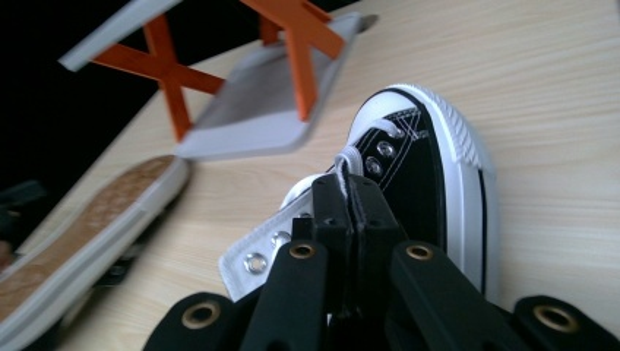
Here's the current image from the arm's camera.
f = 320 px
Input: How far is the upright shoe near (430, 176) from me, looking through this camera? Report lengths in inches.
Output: 4.9 in.
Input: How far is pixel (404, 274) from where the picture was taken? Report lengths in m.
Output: It's about 0.067 m away.
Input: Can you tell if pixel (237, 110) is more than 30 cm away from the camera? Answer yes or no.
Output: yes
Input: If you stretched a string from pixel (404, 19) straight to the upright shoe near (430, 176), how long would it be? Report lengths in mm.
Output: Around 331 mm.
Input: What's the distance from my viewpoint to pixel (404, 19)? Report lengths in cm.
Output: I'd estimate 38.7 cm.
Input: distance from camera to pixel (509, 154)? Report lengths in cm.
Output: The camera is 20.7 cm from pixel (509, 154).
